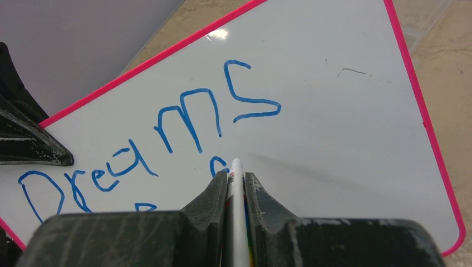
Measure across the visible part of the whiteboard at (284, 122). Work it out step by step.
Physical span ≈ 33.7 cm
Endpoints: (52, 116), (431, 127)
Apparent span = √((431 - 52)² + (127 - 116)²) = 379 px
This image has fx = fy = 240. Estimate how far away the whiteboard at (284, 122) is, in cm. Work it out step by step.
Distance from the camera = focal length × physical span / apparent span = 240 × 33.7 / 379 = 21.3 cm
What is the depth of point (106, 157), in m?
0.227
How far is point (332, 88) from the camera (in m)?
0.202
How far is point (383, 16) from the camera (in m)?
0.186
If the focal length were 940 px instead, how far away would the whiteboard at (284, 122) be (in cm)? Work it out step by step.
Distance from the camera = focal length × physical span / apparent span = 940 × 33.7 / 379 = 83.6 cm
